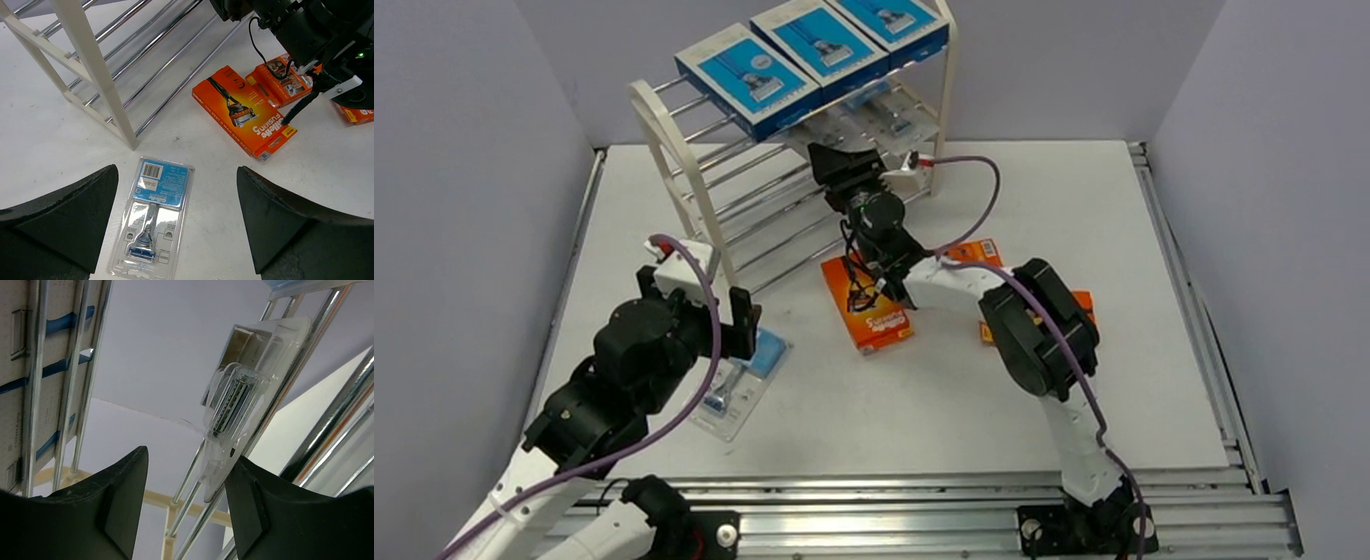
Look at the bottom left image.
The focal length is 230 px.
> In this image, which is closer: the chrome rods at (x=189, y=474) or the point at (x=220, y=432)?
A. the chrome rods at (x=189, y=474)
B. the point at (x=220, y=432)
B.
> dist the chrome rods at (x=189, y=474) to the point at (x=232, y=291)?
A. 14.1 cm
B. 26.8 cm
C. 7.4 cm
B.
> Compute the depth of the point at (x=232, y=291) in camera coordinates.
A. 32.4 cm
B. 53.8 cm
A.
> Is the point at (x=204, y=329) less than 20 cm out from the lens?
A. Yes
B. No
B.
